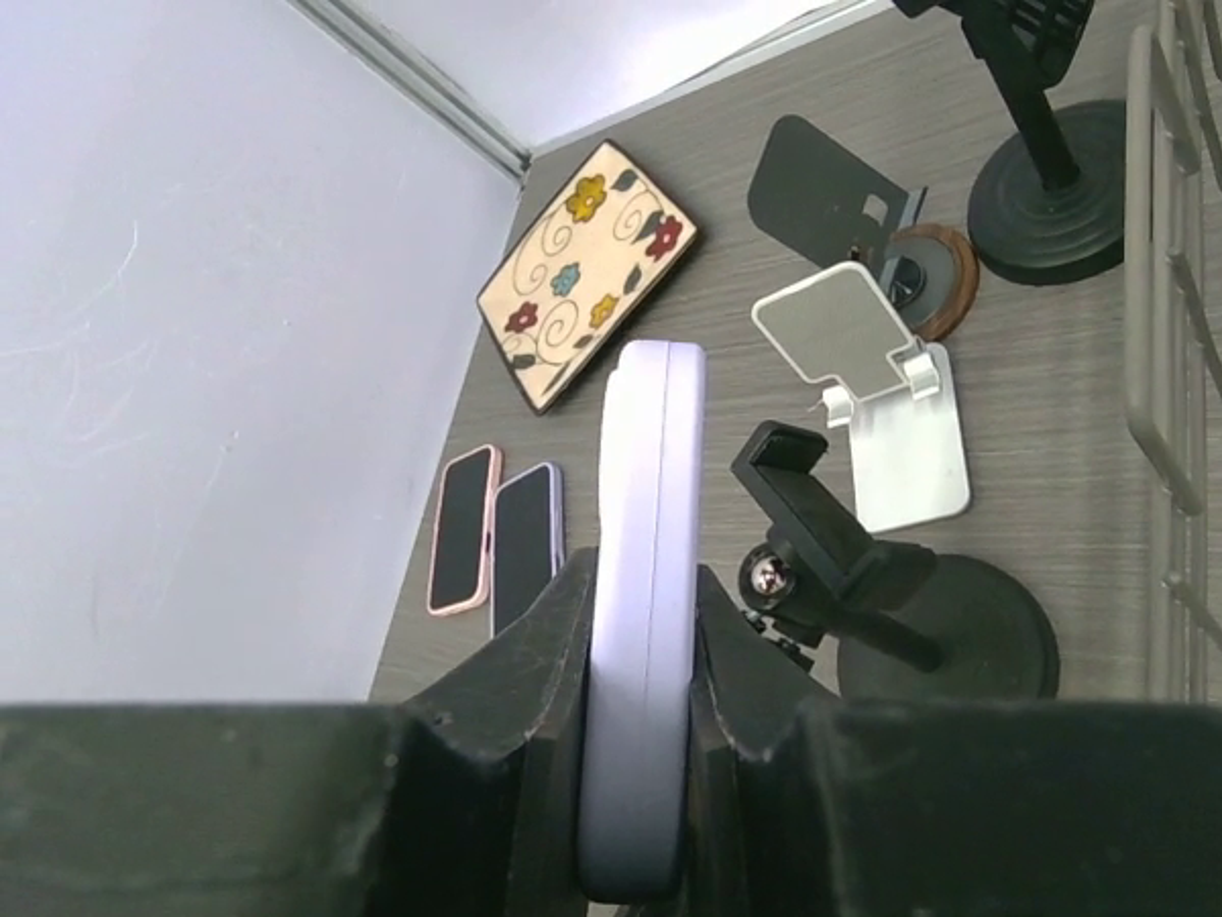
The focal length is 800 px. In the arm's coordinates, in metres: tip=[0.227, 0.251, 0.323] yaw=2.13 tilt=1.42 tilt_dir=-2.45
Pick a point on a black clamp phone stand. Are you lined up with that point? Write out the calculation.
Black clamp phone stand: at (811, 510)
Going straight down, the gripper lands at: (1095, 778)
Offset right in the image ~ -0.025 m
Offset up in the image ~ 0.068 m
Image right, in the arm's axes = (cos(yaw), sin(yaw)) = (cos(2.13), sin(2.13)) = (-0.531, 0.848)
Image up, in the arm's axes = (-sin(yaw), cos(yaw)) = (-0.848, -0.531)
Move = offset right * image right + offset up * image up = -0.025 * (-0.531, 0.848) + 0.068 * (-0.848, -0.531) = (-0.044, -0.057) m
Target = tip + move = (0.227, 0.251) + (-0.044, -0.057) = (0.183, 0.194) m
Distance to move = sqrt((-0.044)**2 + (-0.057)**2) = 0.072 m
Lined up (within 0.02 m)? 0.072 >= 0.02, so no
